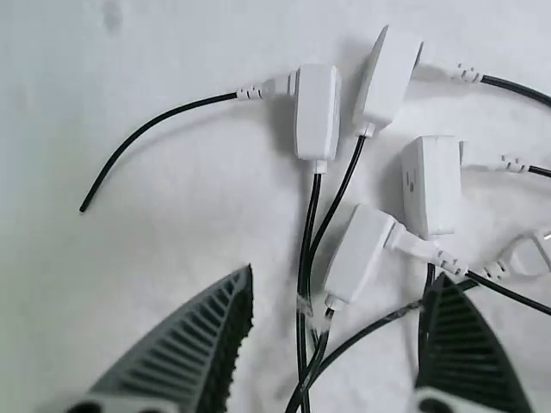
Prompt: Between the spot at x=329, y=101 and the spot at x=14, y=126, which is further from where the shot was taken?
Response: the spot at x=14, y=126

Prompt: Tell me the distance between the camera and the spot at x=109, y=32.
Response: 25.2 cm

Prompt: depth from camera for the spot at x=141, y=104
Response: 24.6 cm

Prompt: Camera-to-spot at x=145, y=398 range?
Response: 7.6 cm

